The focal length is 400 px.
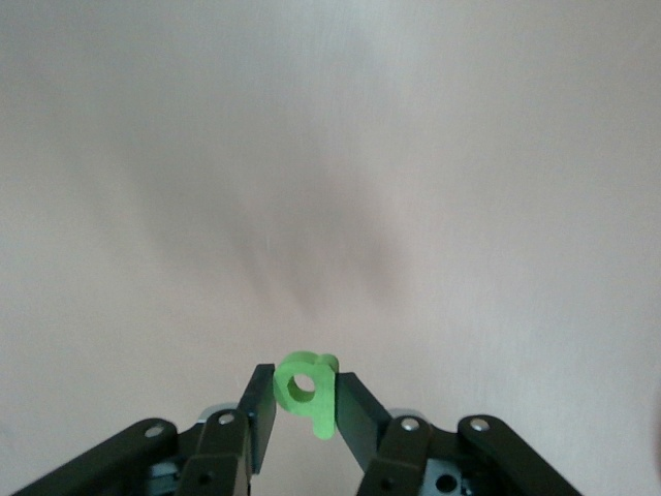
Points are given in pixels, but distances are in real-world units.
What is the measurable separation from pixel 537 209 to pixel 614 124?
54 millimetres

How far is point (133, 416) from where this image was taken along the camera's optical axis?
25.1 cm

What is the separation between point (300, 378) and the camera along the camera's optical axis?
217 millimetres

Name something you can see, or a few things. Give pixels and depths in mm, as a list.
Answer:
- green letter (311, 408): 148 mm

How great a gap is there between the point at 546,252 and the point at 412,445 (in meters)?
0.148

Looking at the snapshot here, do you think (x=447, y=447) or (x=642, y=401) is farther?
(x=642, y=401)

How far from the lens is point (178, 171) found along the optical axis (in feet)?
0.760

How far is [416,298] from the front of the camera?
0.220 m

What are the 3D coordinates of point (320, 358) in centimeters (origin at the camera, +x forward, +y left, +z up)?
(15.0, 0.5, -3.9)

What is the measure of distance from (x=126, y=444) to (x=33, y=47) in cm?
25.1

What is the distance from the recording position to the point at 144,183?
9.27 inches

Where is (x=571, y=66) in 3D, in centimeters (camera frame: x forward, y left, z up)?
(19.8, -11.9, 9.3)

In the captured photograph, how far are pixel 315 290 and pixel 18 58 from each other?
22.7 cm

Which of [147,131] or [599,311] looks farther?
[147,131]

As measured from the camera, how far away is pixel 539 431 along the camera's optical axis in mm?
218

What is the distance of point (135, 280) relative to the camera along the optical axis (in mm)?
242

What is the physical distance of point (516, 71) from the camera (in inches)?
7.96

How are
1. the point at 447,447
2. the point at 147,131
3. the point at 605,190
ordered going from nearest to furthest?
the point at 447,447, the point at 605,190, the point at 147,131
